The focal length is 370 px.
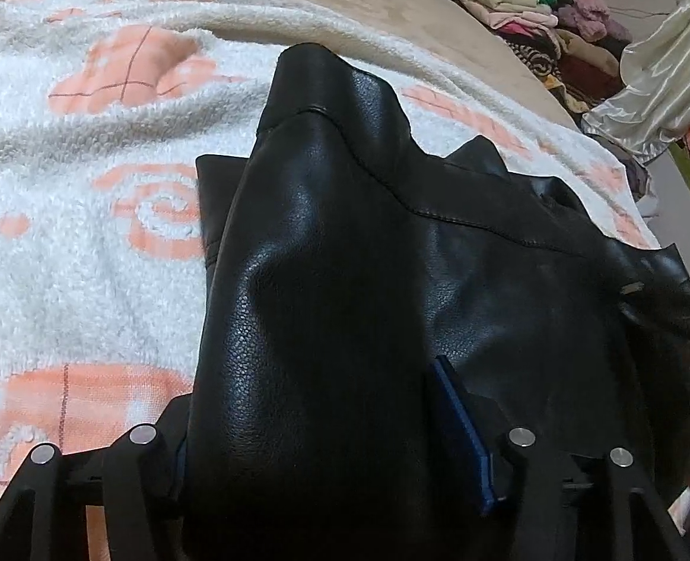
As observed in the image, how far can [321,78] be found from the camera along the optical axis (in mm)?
116

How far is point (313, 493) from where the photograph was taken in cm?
7.3

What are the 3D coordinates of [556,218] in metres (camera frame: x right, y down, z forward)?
(0.129, -0.037, 0.193)

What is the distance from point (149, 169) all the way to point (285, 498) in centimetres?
15.3

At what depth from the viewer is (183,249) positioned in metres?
0.14

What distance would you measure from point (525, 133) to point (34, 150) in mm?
508

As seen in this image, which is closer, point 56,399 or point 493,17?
point 56,399

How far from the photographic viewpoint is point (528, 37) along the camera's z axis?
111.1cm

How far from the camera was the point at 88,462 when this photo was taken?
59 mm

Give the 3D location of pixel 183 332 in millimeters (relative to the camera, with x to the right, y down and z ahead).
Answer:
(-57, 19, 120)

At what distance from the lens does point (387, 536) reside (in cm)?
7.9

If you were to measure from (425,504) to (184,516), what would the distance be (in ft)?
0.21

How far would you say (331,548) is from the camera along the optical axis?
70 mm

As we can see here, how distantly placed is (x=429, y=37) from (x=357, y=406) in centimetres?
67.8

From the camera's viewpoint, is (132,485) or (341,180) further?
(341,180)

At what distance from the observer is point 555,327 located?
0.500ft

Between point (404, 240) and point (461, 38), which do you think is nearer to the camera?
point (404, 240)

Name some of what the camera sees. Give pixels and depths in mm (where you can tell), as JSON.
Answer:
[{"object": "cream curtain", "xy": [687, 57]}, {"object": "white-and-orange fleece blanket", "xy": [34, 253], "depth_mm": 103}, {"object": "black leather garment", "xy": [480, 266], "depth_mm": 144}]
